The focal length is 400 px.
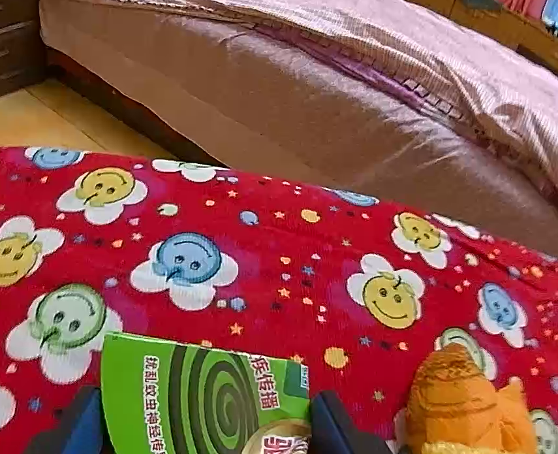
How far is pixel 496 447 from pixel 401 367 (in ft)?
0.170

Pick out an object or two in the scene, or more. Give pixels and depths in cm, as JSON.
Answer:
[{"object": "green mosquito-coil box", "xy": [210, 428], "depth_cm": 9.8}, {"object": "orange wrapper", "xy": [466, 415], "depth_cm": 10.8}]

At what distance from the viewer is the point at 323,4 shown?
870mm

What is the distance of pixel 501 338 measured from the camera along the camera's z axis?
173 millimetres

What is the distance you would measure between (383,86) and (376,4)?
2.942 feet

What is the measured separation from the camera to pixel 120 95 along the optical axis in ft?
3.777

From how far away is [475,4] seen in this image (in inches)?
91.32

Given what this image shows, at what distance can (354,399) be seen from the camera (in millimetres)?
130

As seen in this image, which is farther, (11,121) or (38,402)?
(11,121)

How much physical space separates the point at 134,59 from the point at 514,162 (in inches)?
37.81

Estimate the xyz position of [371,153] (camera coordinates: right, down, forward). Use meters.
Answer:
(0.175, -0.139, 0.734)

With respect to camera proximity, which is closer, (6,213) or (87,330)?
(87,330)

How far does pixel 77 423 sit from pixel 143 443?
0.77 inches

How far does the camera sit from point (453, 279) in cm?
19.1

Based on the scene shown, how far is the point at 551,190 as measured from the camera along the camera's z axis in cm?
58.7

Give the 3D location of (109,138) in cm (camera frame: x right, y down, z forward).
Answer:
(-51.2, -28.9, 115.0)

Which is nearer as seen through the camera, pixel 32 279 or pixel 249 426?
pixel 249 426

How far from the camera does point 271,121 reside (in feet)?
2.734
